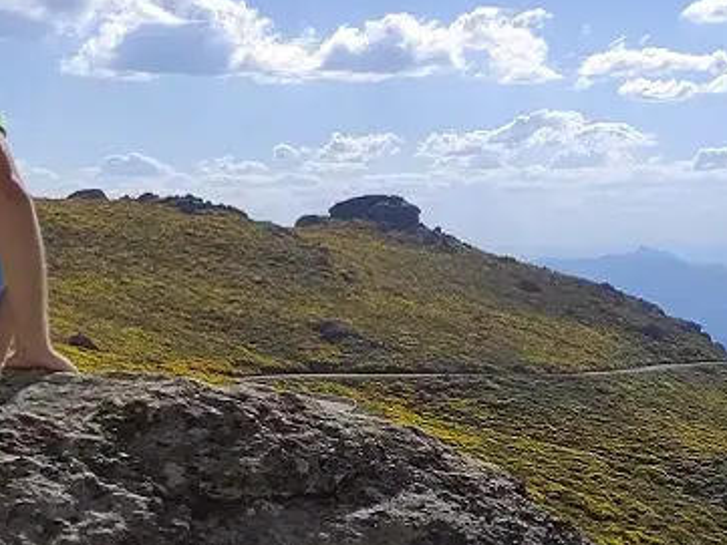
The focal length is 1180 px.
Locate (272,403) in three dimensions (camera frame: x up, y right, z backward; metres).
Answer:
(-0.67, -0.44, -6.12)

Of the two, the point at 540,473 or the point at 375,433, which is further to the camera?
the point at 540,473

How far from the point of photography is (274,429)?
594cm

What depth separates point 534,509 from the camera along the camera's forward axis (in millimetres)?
6257

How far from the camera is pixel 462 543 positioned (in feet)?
19.1

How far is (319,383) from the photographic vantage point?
7923cm

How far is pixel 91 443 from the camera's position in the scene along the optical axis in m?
5.57

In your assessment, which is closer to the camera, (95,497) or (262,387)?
(95,497)

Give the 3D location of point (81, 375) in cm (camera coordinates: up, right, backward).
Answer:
(-51, -136, -606)

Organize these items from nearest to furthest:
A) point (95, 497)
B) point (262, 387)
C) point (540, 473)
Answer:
point (95, 497) → point (262, 387) → point (540, 473)

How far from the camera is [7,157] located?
546 cm

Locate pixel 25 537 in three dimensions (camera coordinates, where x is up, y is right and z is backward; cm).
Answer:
(-110, -137, -513)

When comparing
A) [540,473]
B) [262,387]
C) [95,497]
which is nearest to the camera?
[95,497]

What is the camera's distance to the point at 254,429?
19.3ft

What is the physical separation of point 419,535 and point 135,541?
52.6 inches

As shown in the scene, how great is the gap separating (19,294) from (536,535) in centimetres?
279

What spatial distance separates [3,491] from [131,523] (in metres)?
0.54

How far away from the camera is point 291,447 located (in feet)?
19.3

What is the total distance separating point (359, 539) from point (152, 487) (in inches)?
38.6

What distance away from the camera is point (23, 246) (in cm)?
555

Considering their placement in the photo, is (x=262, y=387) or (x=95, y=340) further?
(x=95, y=340)

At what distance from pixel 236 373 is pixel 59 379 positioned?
6781 centimetres

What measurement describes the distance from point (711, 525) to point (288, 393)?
6734 centimetres
